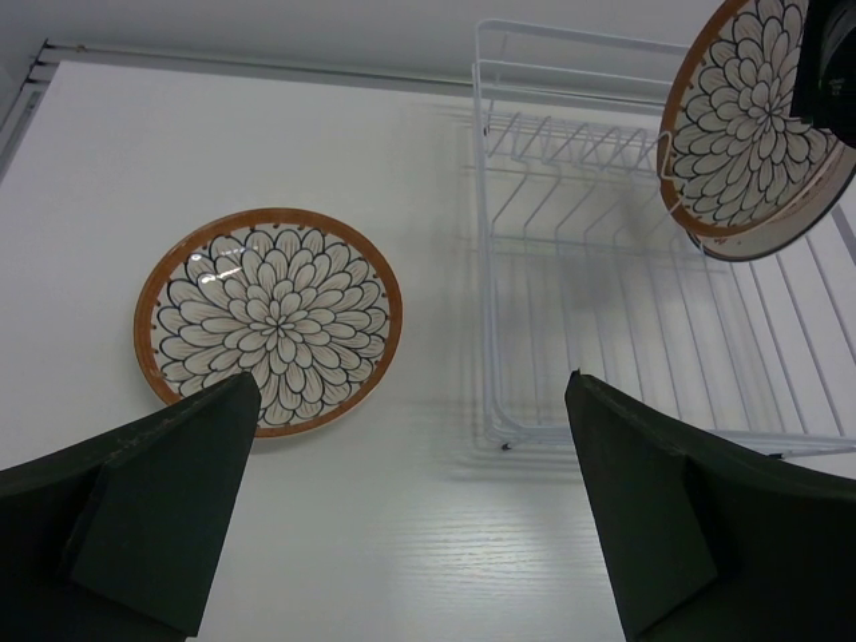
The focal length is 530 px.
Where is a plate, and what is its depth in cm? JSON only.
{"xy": [281, 294], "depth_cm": 44.8}
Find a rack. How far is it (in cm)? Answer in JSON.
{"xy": [738, 348], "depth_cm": 49.1}
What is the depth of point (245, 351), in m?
0.418
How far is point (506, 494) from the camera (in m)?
0.397
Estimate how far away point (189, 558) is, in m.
0.109
